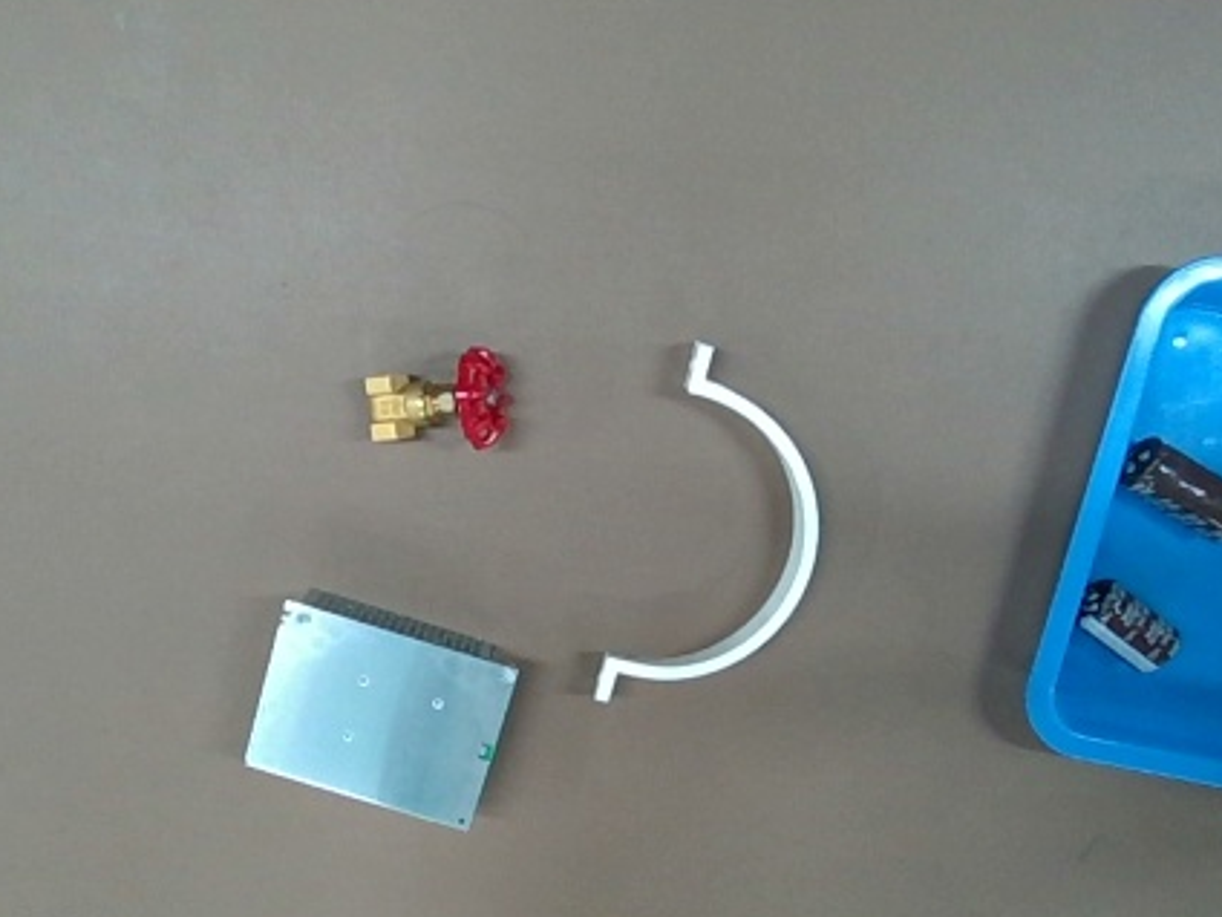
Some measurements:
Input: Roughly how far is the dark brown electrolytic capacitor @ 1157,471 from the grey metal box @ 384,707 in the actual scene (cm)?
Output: 41.7 cm
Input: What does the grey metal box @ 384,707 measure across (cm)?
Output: 12.9 cm
